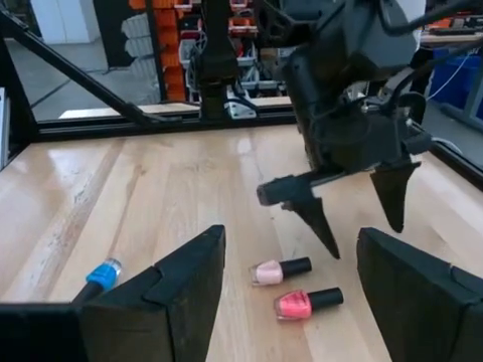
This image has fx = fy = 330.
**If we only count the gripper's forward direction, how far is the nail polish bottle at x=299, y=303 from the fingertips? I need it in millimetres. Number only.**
134

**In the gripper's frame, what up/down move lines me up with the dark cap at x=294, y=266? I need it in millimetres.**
down by 137

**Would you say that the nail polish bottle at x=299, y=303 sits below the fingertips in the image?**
yes

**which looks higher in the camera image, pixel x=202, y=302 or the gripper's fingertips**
the gripper's fingertips

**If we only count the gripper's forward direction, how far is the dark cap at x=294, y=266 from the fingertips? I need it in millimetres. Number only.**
177

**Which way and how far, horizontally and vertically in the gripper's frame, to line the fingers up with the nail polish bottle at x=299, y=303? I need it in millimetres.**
right by 26 and down by 144

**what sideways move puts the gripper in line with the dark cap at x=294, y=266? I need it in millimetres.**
right by 26

